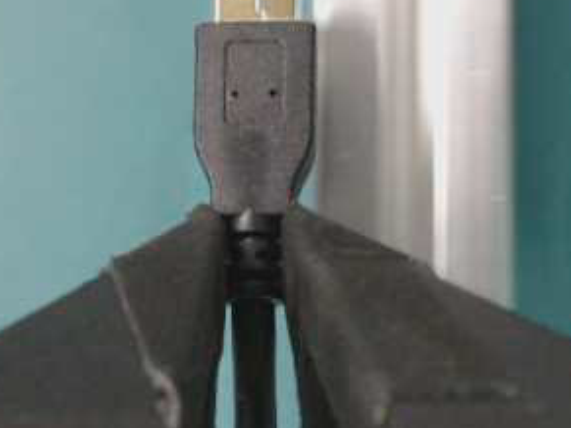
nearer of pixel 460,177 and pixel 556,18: pixel 460,177
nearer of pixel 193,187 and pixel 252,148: pixel 252,148
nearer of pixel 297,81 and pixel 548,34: pixel 297,81
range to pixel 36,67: 22.0 centimetres
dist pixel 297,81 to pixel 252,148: 1.0 centimetres
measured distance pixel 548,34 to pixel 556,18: 0.3 centimetres
